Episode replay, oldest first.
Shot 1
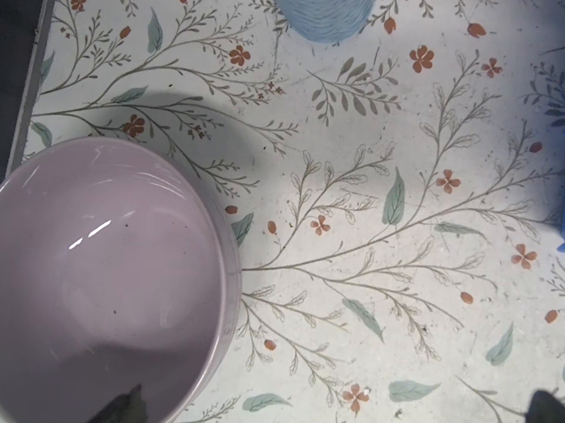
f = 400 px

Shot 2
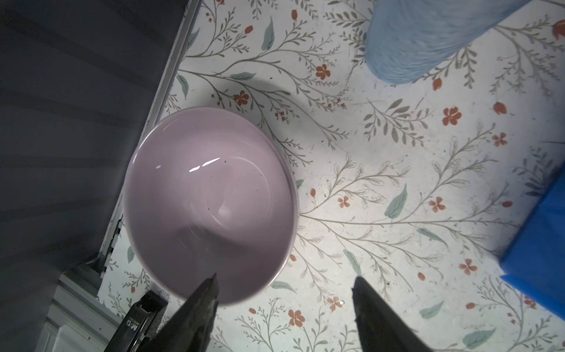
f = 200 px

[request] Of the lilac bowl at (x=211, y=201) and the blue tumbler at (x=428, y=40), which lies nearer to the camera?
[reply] the blue tumbler
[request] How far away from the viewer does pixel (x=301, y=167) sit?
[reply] approximately 21.3 centimetres
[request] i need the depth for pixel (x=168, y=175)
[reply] approximately 20.5 centimetres
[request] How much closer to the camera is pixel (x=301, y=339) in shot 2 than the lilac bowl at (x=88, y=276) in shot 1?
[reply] 8.1 centimetres
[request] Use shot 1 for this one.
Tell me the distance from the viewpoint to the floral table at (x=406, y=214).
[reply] approximately 25.0 centimetres
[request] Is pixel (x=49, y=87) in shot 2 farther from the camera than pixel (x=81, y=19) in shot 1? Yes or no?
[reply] no
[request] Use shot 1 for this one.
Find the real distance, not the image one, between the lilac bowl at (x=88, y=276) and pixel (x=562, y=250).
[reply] approximately 30.8 centimetres
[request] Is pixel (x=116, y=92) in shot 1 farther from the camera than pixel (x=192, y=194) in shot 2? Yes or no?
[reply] yes
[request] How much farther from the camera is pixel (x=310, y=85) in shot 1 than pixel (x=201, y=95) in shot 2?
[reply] 4.2 centimetres
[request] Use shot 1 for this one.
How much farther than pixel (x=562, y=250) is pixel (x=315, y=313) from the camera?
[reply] approximately 5.5 centimetres
